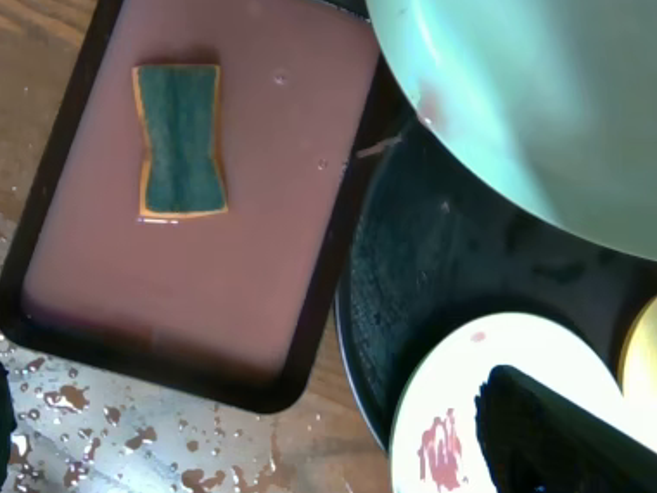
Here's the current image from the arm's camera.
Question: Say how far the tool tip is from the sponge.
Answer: My estimate: 26.8 cm.

